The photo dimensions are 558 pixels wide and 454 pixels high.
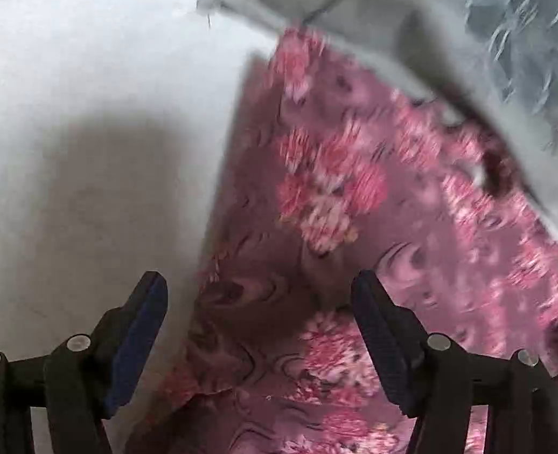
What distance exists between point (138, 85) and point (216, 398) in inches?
7.27

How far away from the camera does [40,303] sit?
0.119 metres

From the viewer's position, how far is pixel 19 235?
0.123 m

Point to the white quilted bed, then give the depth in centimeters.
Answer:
(5, 159), 13.2 centimeters

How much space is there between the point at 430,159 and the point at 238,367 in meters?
0.170

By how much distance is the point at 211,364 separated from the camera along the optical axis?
131mm

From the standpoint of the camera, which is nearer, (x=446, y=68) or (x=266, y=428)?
(x=266, y=428)

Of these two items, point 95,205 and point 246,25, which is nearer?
point 95,205

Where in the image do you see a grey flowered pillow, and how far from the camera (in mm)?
(490,15), 214 mm

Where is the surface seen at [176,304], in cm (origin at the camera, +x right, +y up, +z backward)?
(-4.7, -3.7, -14.6)

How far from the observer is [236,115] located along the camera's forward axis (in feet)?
0.673

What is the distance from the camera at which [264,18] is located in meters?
0.253

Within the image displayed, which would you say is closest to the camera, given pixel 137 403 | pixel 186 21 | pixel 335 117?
pixel 137 403

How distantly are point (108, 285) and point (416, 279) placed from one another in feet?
0.512

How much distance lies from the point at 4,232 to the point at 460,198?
0.284 metres

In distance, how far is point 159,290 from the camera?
0.104 meters

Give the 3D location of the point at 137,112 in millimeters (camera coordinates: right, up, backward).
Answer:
(-84, 67, -177)

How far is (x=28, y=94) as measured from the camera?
15.2 centimetres

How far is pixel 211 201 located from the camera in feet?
0.571
